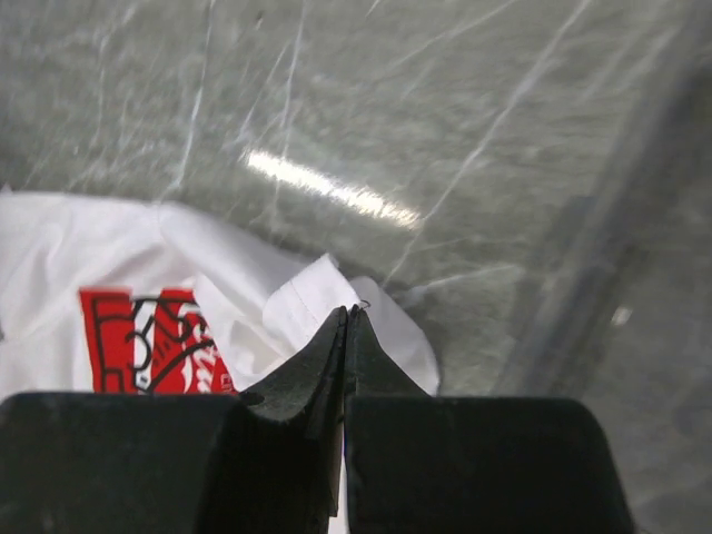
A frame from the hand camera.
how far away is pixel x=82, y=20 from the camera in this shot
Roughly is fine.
19 inches
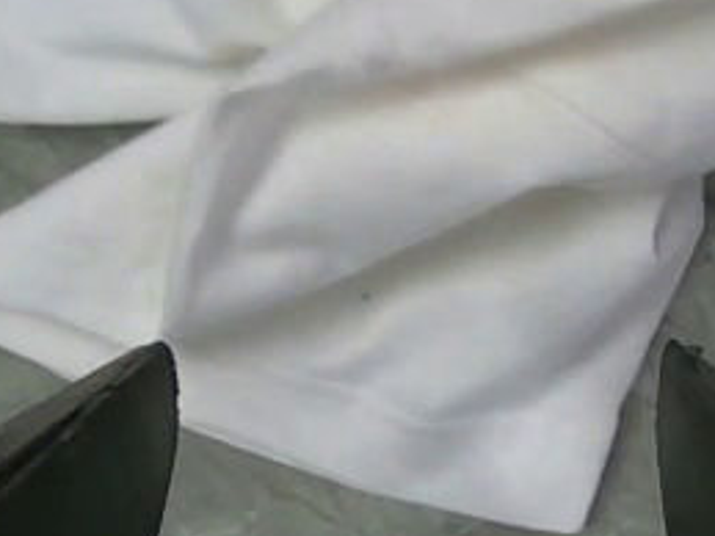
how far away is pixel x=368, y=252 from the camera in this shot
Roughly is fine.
8 inches
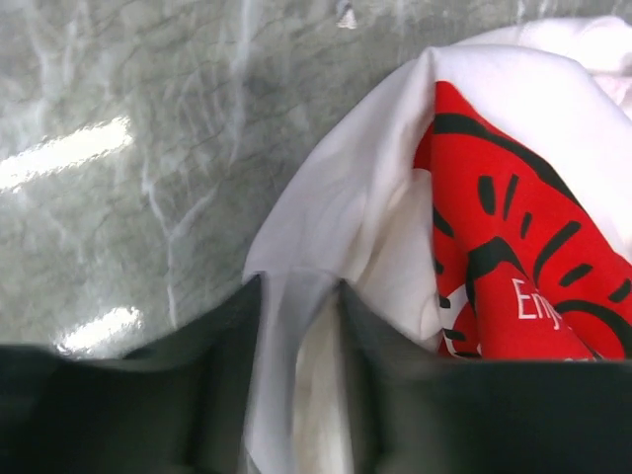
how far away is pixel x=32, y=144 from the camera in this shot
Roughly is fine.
6 inches
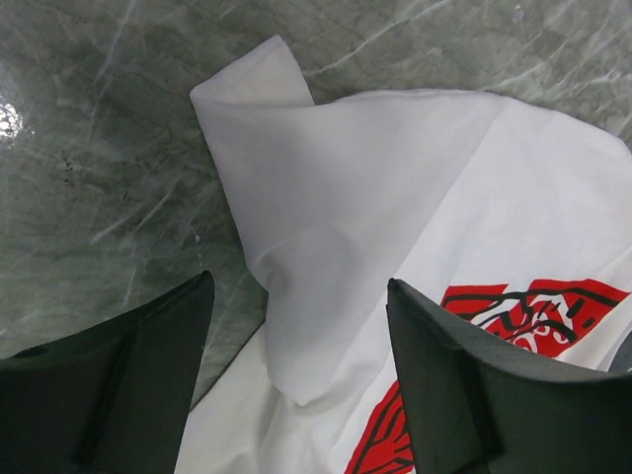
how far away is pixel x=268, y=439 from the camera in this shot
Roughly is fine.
9 inches
